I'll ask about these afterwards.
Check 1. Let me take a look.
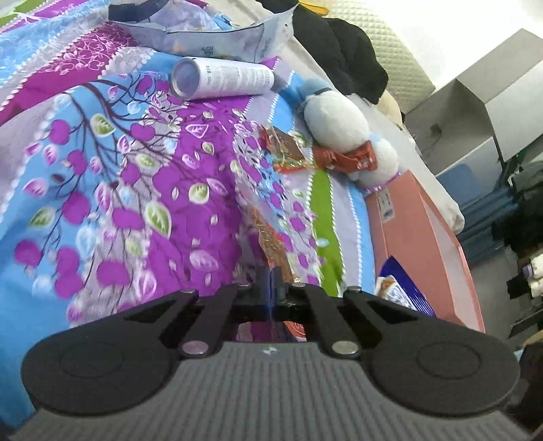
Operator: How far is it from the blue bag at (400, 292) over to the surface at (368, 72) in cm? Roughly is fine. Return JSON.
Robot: {"answer_cm": 87}
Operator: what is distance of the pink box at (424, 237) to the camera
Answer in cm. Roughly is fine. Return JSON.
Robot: {"answer_cm": 33}
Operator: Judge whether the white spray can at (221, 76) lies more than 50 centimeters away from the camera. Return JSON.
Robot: {"answer": false}
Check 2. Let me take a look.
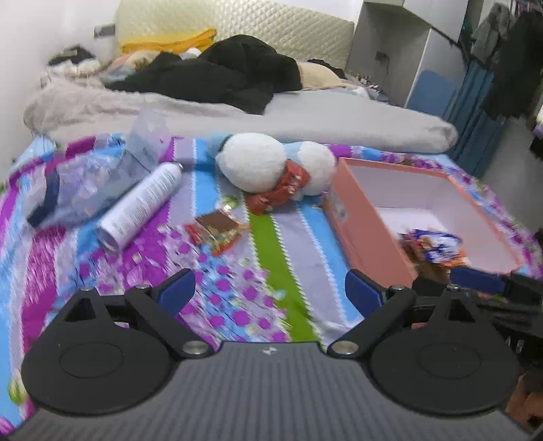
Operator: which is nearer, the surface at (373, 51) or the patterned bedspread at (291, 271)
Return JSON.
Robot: {"answer": "patterned bedspread at (291, 271)"}
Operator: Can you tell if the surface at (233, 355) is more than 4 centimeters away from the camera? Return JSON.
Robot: {"answer": true}
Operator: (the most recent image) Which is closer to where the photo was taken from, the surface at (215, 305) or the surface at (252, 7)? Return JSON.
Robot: {"answer": "surface at (215, 305)"}
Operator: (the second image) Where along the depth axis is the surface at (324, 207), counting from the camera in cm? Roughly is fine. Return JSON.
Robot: {"answer_cm": 51}
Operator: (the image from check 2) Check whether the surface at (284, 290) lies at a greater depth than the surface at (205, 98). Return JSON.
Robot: {"answer": false}
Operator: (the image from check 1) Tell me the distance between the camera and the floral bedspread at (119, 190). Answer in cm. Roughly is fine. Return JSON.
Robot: {"answer_cm": 18}
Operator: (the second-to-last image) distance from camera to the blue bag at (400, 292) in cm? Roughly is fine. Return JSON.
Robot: {"answer_cm": 23}
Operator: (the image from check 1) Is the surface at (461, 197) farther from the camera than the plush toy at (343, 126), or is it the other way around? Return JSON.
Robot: {"answer": "surface at (461, 197)"}
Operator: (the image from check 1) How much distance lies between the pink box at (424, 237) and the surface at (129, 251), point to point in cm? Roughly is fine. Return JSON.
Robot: {"answer_cm": 38}
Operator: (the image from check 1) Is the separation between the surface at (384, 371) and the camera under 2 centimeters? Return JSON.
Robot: {"answer": false}
